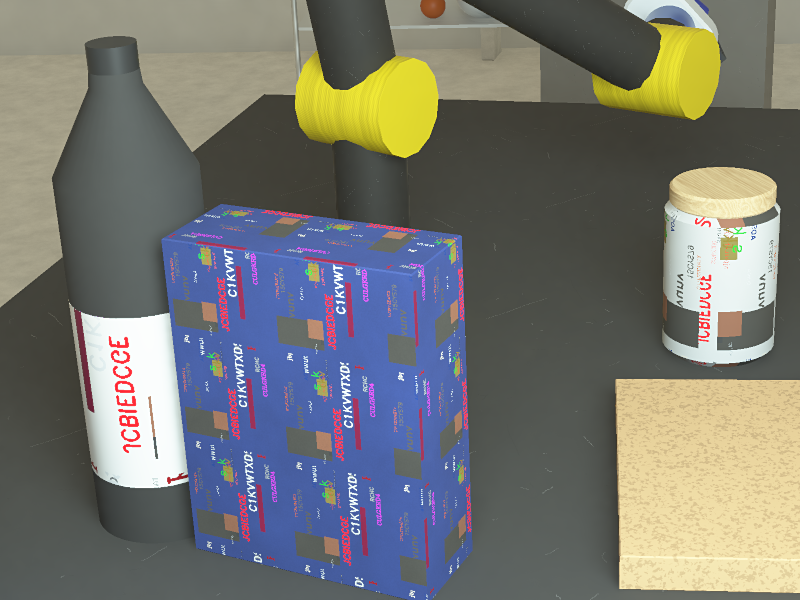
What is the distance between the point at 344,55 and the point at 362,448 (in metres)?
0.41

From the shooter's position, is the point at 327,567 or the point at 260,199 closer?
the point at 327,567

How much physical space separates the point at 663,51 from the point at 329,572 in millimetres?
612

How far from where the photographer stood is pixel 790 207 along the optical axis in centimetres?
150.8

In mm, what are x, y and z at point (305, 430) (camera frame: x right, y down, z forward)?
(-55, 75, 915)

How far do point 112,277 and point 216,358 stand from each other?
7.8cm

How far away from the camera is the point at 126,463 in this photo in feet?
3.22

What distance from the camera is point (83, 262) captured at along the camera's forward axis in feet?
3.07

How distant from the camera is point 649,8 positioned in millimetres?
1519

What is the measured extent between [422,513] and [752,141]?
928 millimetres

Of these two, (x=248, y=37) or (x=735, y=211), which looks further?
(x=248, y=37)

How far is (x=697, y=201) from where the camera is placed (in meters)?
1.15

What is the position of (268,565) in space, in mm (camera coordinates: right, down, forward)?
(-80, 162, 969)

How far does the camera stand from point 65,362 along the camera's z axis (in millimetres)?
1260

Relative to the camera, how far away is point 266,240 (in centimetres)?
90.0

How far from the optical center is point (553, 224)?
149.6cm

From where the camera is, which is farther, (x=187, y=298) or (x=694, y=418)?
(x=694, y=418)
